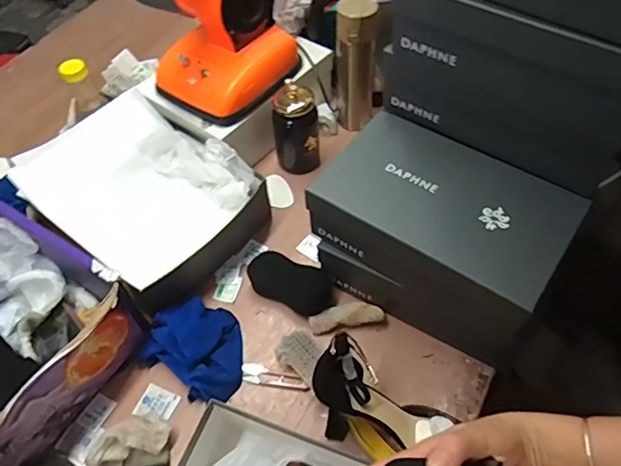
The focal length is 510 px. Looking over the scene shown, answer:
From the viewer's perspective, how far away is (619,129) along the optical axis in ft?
1.709

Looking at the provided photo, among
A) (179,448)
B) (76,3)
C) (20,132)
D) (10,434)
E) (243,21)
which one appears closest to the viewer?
(10,434)

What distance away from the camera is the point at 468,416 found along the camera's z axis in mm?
651

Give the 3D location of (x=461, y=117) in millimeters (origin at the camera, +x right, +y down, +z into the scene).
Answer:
(192, -146, 649)

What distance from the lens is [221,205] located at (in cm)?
81.2

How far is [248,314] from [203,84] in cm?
37.6

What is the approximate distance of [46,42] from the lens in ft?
3.856

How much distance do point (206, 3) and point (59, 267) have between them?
44.5 cm

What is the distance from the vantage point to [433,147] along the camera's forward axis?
672mm

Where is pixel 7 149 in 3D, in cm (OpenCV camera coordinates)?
(-59.6, -16.3, 100.8)

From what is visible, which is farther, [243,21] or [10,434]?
[243,21]

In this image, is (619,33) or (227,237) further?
(227,237)

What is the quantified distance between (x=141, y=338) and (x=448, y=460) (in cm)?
48.1

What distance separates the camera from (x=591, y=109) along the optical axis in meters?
0.527

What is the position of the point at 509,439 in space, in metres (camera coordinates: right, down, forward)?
(0.158, 0.164, 0.406)

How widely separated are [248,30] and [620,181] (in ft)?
2.230

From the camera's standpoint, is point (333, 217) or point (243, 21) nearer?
point (333, 217)

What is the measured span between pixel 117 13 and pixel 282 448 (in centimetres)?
107.7

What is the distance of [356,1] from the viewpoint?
31.39 inches

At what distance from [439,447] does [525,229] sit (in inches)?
12.22

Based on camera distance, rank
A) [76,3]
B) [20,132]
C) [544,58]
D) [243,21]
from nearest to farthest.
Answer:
1. [544,58]
2. [243,21]
3. [20,132]
4. [76,3]

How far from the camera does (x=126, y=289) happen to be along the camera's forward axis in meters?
0.681

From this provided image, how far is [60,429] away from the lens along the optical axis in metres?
0.652
